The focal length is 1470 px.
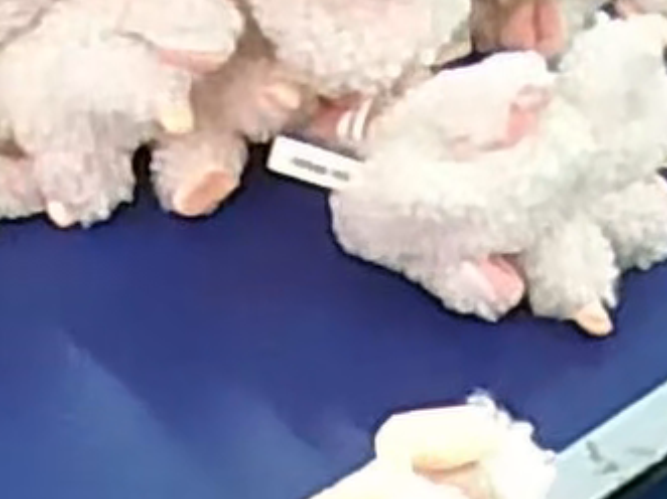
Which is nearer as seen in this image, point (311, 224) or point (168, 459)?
point (168, 459)

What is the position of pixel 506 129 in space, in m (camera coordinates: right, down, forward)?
(0.053, -0.037, 0.450)

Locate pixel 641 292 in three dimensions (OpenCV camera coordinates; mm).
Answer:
(105, 15, 500)

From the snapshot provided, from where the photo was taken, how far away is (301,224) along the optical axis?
49.6 centimetres

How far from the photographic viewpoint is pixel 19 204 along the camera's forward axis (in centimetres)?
48.8

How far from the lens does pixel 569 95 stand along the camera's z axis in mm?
466

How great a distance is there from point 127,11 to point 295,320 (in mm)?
114

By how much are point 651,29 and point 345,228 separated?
0.393 feet

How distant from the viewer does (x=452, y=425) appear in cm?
28.6

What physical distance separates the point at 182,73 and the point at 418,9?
7.8 centimetres

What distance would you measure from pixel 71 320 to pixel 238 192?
0.072m

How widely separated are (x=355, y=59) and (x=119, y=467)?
15.0cm

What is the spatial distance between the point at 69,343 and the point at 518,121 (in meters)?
0.158

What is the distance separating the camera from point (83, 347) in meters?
0.467

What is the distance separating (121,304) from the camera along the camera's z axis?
0.479m

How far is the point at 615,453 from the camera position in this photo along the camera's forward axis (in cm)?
45.1

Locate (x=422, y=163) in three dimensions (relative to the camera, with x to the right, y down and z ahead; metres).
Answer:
(0.027, -0.026, 0.451)

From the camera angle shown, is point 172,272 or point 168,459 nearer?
point 168,459

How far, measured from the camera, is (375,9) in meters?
0.472

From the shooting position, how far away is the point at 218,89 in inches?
19.39
